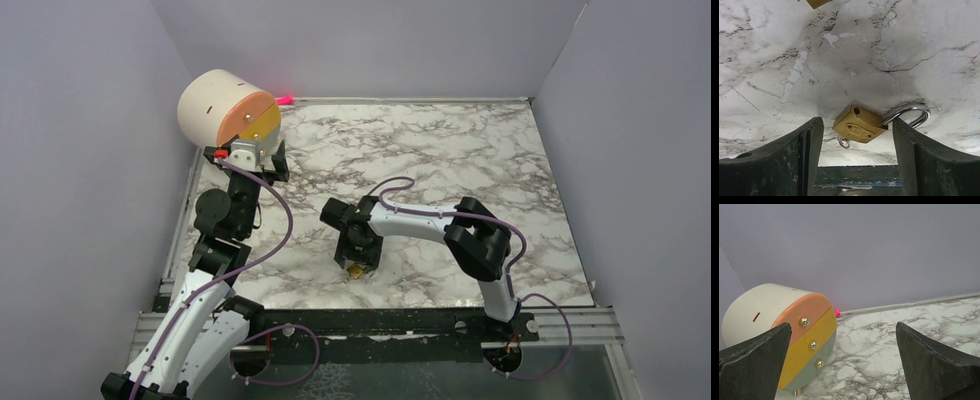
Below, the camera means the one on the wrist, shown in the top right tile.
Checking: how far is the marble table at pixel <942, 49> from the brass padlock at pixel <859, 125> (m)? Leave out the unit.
0.081
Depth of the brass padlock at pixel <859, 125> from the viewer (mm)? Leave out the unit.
143
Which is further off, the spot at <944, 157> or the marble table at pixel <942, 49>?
marble table at pixel <942, 49>
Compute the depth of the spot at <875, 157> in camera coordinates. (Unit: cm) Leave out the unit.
20.5
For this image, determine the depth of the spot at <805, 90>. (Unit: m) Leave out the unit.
0.136
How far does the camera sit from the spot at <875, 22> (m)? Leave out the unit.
0.091
